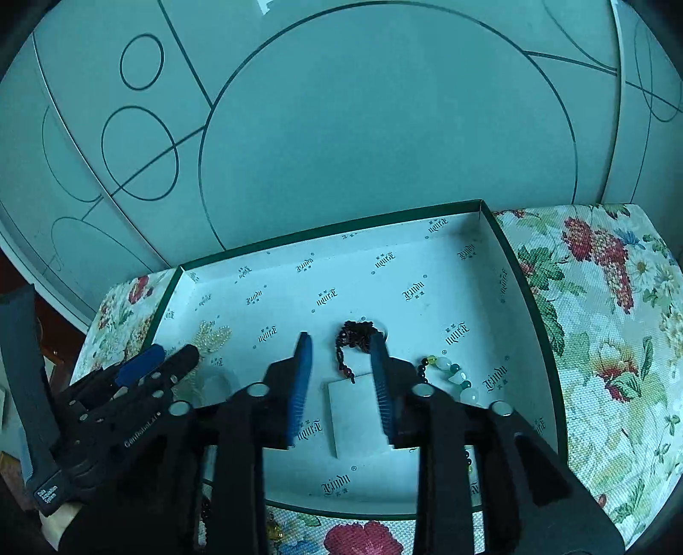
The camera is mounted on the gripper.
Looking at this photo, what's the depth of the corded pendant at <357, 337>? Measure in cm. Reply in plain English.
The camera's distance to the corded pendant at <357, 337> comes out to 18.1 cm.

Looking at this photo, what's the depth of the surface at <204, 121>? Measure in cm. Reply in plain English.
The camera's distance to the surface at <204, 121> comes out to 21.5 cm.

Looking at this photo, what's the depth of the surface at <207, 365>? Measure in cm. Reply in plain English.
The camera's distance to the surface at <207, 365> comes out to 21.0 cm.

Looking at this photo, what's the depth of the surface at <481, 75>? Measure in cm. Reply in plain English.
The camera's distance to the surface at <481, 75> comes out to 16.0 cm.

Looking at this photo, what's the depth of the surface at <475, 71>? Measure in cm. Reply in plain English.
The camera's distance to the surface at <475, 71> comes out to 15.9 cm.

Looking at this photo, what's the depth of the surface at <398, 120>? Measure in cm. Reply in plain English.
The camera's distance to the surface at <398, 120> comes out to 21.0 cm.

camera to the surface at <220, 327> distance pls
Measure in cm. Reply in plain English.
The depth of the surface at <220, 327> is 23.6 cm.

